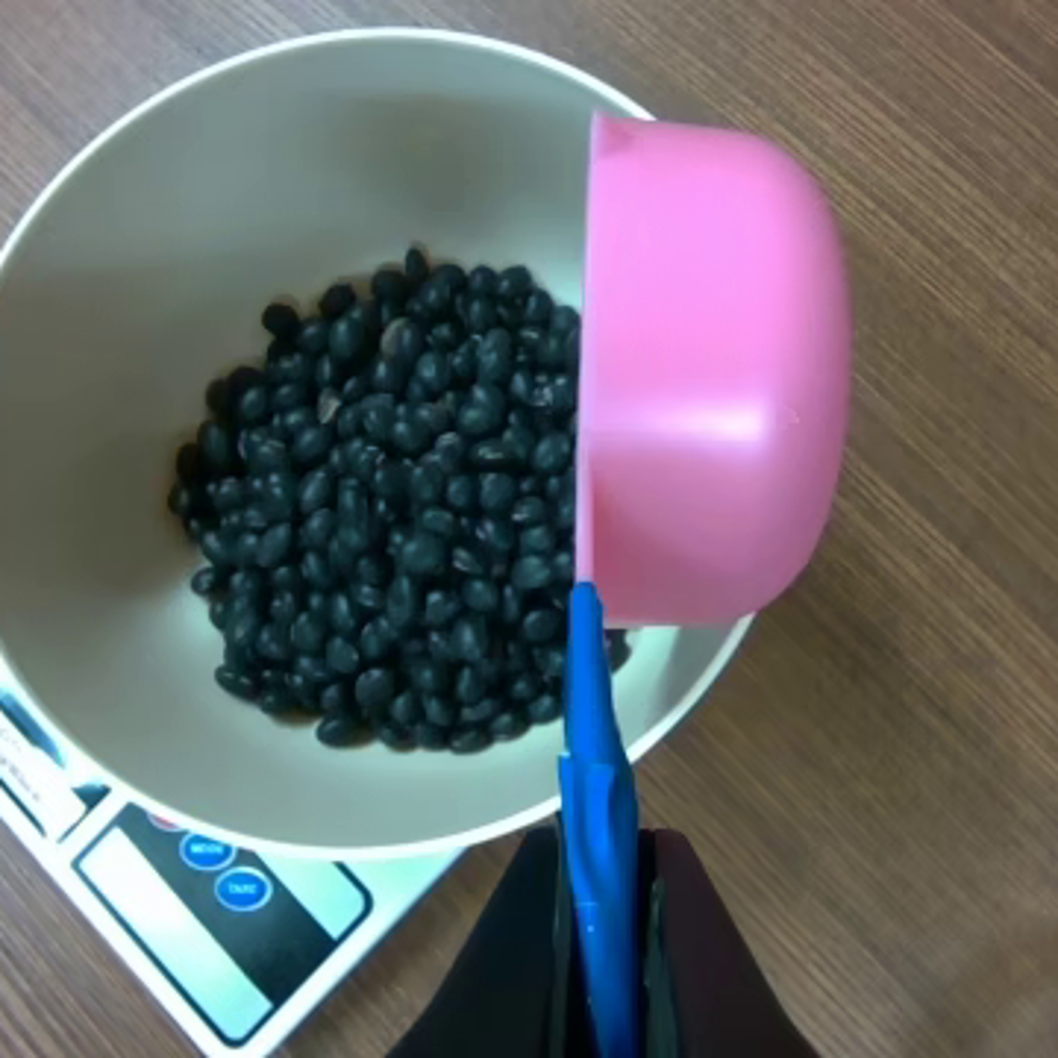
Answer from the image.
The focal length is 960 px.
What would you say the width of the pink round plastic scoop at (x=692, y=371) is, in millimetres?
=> about 37 millimetres
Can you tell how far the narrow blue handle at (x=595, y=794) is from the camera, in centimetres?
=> about 7.9 centimetres
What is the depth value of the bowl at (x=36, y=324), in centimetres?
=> about 19.9 centimetres
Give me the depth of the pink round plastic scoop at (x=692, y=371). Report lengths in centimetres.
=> about 12.5 centimetres
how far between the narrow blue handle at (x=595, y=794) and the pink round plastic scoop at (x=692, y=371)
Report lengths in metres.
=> about 0.064 metres
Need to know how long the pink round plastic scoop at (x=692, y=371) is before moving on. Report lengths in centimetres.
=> about 7.1 centimetres
